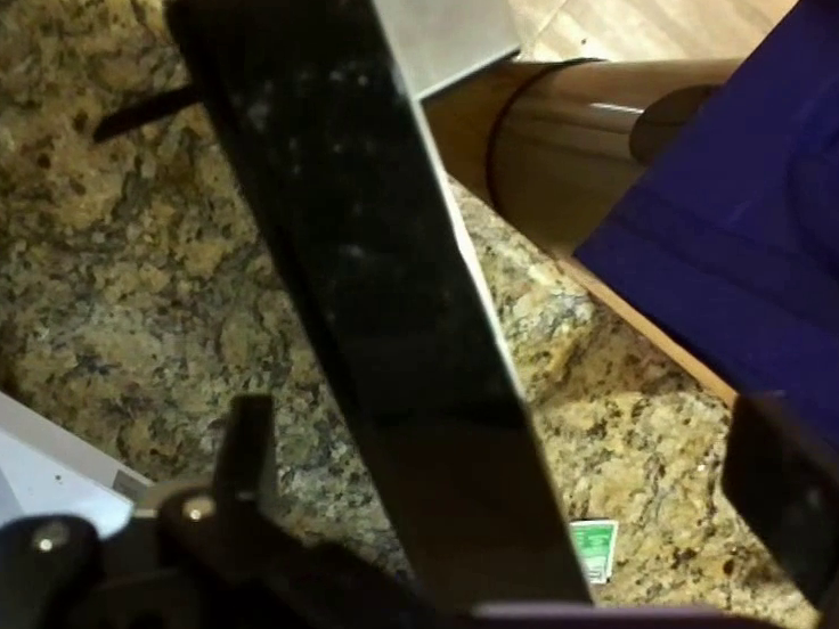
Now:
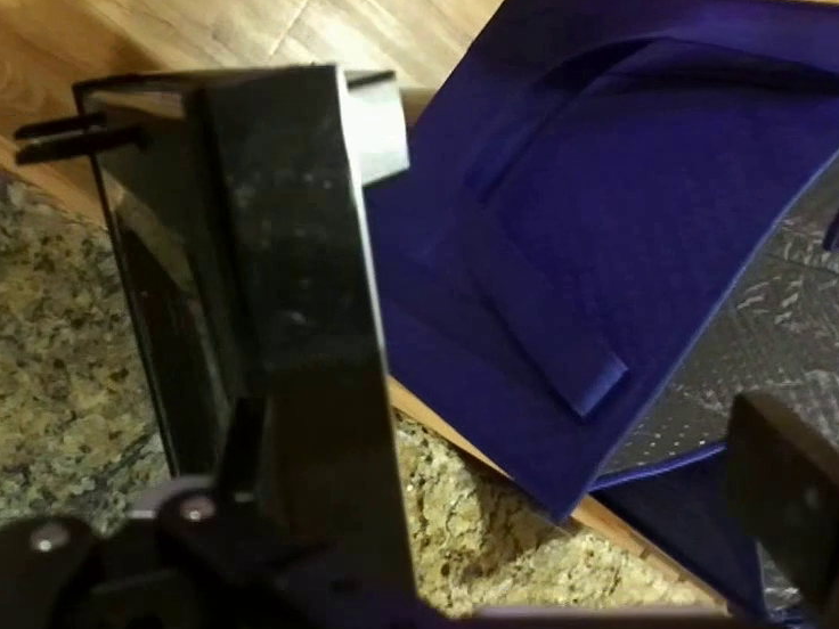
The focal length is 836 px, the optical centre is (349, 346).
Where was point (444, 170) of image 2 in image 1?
[770, 128]
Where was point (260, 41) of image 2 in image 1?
[532, 17]
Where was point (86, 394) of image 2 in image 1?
hidden
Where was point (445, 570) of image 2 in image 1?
[728, 566]
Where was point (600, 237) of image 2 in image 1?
out of view
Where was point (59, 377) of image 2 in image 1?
hidden
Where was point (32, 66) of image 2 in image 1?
hidden
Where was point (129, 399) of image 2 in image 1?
hidden
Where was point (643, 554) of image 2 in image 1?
out of view
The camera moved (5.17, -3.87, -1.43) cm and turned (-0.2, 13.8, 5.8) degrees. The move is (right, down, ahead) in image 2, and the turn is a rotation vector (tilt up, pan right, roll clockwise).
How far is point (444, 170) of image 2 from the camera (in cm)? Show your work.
Same point in image 1: (770, 128)
Lens distortion: small
Without the rotation = (770, 128) rotated by (0.2, -13.8, -5.8) degrees = (520, 114)
Parallax in x = 520 - 444 = 76 px
Pixels from centre = 520 - 349 = 171 px
Depth = (focal length * move right - pixels from centre * move ahead) / parallax = (836 * 5.17 - 171 * (-1.43)) / 76 = (4322.12 - (-244.53)) / 76 = 4566.65 / 76 = 60.1 cm
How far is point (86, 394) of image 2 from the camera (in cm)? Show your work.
Same point in image 1: hidden, so can't triangulate
Depth ≈ 45.8 cm
